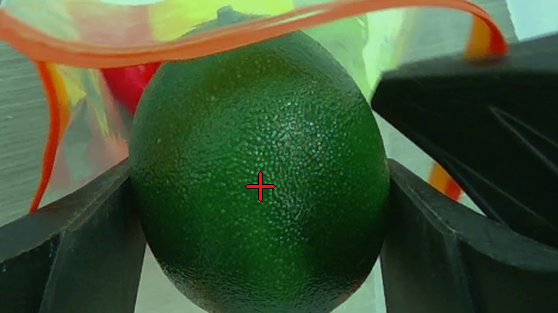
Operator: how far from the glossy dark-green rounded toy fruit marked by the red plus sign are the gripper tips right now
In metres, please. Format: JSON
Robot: {"result_m": 0.05}
